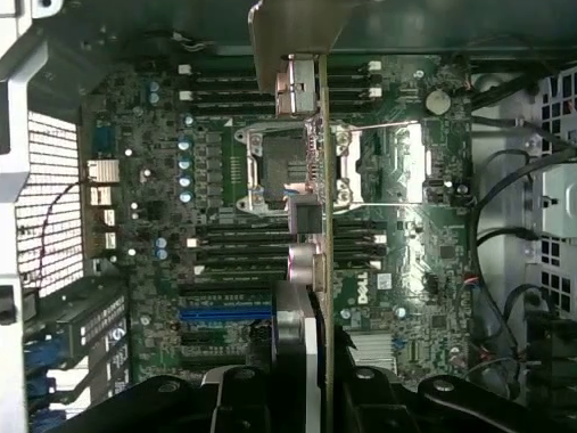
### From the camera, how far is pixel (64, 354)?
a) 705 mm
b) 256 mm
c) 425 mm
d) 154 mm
b) 256 mm

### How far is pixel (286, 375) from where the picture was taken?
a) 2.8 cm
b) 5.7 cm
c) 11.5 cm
c) 11.5 cm

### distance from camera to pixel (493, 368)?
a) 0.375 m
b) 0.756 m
a) 0.375 m

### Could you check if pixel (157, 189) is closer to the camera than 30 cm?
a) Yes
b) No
b) No

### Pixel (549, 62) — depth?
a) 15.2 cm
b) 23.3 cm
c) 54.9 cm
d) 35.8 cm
d) 35.8 cm

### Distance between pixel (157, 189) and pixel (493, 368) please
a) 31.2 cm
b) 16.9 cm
a) 31.2 cm

